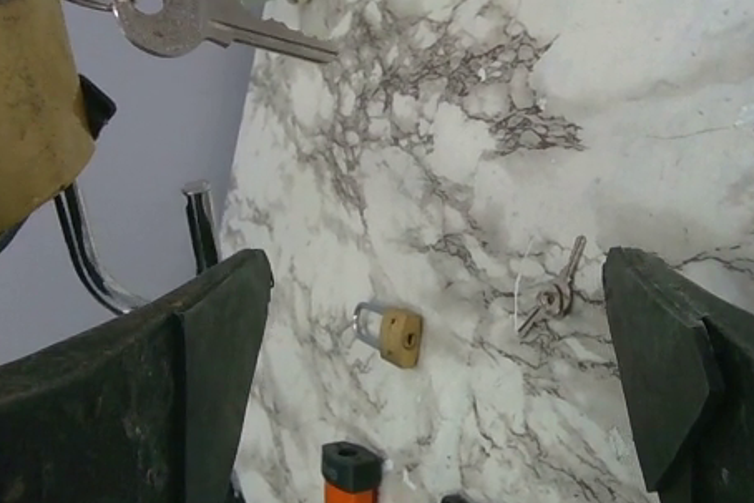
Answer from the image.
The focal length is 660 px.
Operator: To push the silver key at (x=195, y=14) off the nearer of the photo's left and right edges, which side of it do I poke, right or left?
Robot: right
Operator: Which direction, right or left, do you sweep the silver key at (x=195, y=14) to get it closer to the gripper, as the camera sees it?
Robot: right
